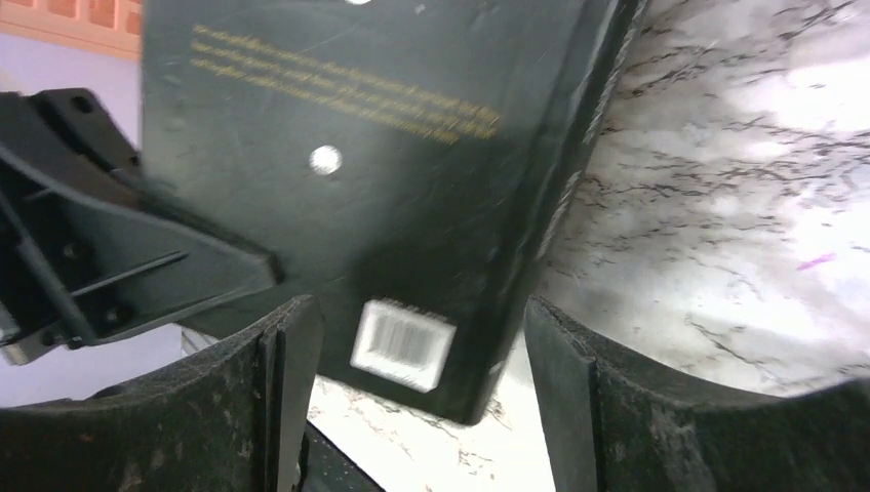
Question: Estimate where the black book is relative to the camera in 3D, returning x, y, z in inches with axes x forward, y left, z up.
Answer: (5.9, 0.9, 1.6)

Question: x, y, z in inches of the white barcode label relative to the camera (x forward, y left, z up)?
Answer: (6.9, 0.5, -1.4)

